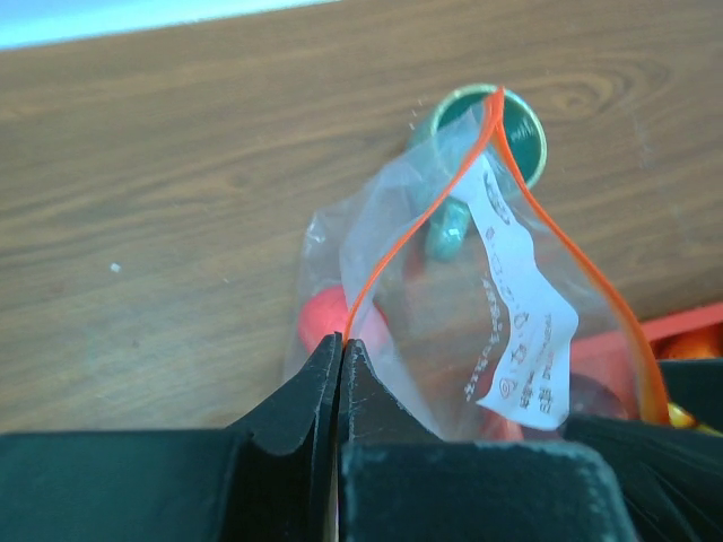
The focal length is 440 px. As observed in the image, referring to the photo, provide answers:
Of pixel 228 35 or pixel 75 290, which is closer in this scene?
pixel 75 290

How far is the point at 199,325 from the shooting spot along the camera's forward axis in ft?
1.169

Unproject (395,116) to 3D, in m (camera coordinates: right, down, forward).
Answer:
(0.025, -0.148, 0.412)

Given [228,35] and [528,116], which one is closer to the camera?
[528,116]

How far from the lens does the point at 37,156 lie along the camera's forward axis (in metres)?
0.357

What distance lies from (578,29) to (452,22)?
14.2 centimetres

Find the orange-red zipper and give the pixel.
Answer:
(390,254)

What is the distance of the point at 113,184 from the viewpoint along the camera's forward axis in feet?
1.190

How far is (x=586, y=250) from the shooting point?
1.387 ft

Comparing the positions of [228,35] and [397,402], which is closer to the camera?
[397,402]

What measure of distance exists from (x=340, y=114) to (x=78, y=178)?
228 millimetres

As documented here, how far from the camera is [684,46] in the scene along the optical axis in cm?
48.4

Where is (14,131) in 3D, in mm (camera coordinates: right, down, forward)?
(-291, -117, 357)

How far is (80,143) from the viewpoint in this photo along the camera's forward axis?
0.364 meters

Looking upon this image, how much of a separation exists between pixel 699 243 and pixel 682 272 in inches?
1.55

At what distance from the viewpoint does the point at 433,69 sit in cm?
42.7

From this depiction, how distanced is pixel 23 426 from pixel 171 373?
0.110m

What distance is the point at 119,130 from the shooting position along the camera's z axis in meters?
0.370
